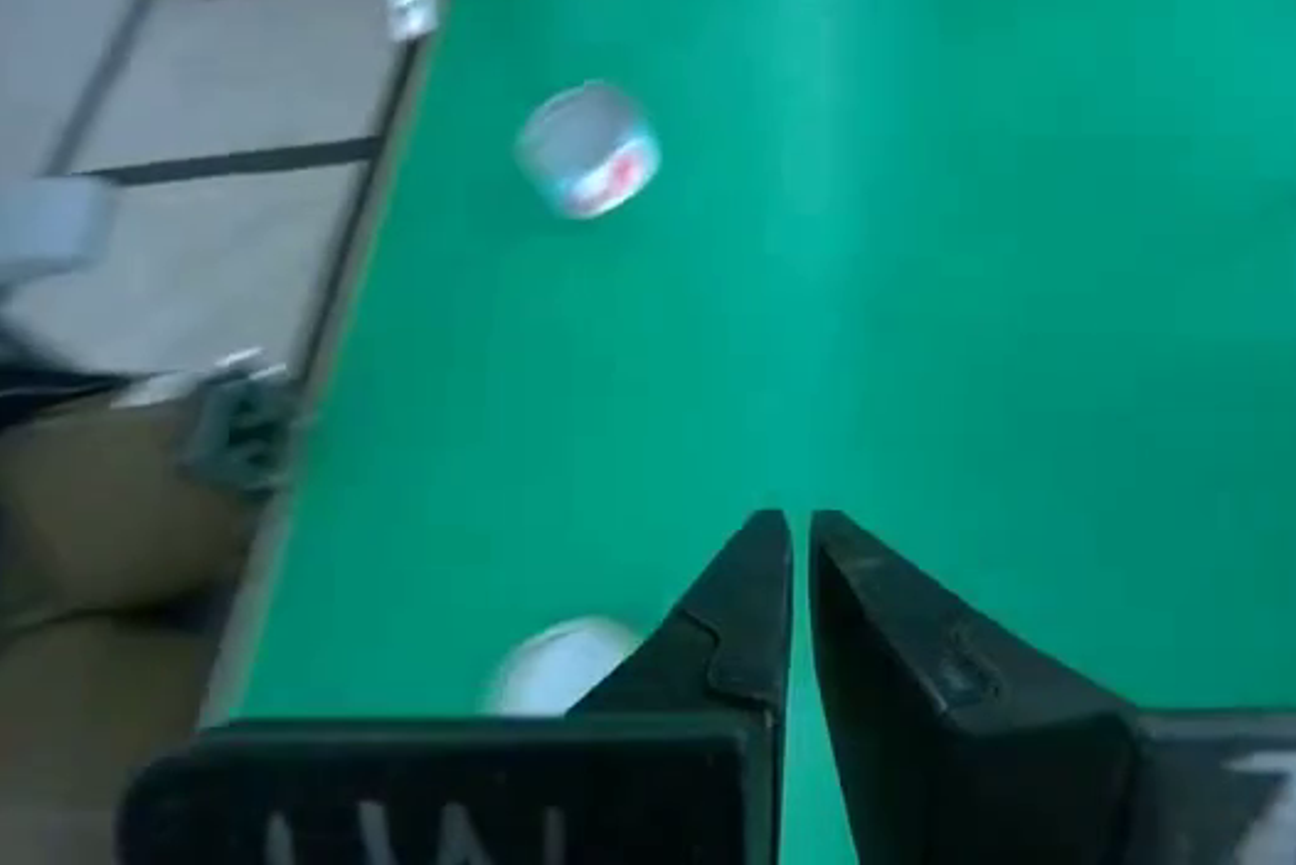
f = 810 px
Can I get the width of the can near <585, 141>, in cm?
6.8 cm
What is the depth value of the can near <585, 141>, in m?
0.442 m
